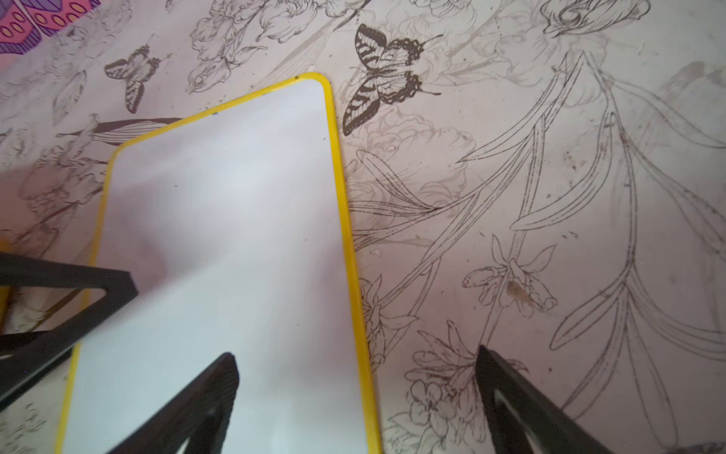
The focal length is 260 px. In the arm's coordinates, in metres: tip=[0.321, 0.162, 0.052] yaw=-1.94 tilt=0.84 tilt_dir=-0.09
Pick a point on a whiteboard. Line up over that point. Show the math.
Whiteboard: pixel (220, 215)
Where the gripper would land: (381, 354)
Error right in the picture ≈ -0.115 m
Error up in the picture ≈ 0.082 m
Picture right, in the arm's axes = (cos(yaw), sin(yaw)) = (cos(-1.94), sin(-1.94)) = (-0.361, -0.933)
Picture up, in the arm's axes = (-sin(yaw), cos(yaw)) = (0.933, -0.361)
Move = error right * picture right + error up * picture up = -0.115 * (-0.361, -0.933) + 0.082 * (0.933, -0.361) = (0.118, 0.078) m
Target = tip + move = (0.321, 0.162) + (0.118, 0.078) = (0.439, 0.240) m
Length of the move = sqrt(0.118^2 + 0.078^2) = 0.141 m
Already lined up (within 0.02 m)? 0.141 >= 0.02, so no
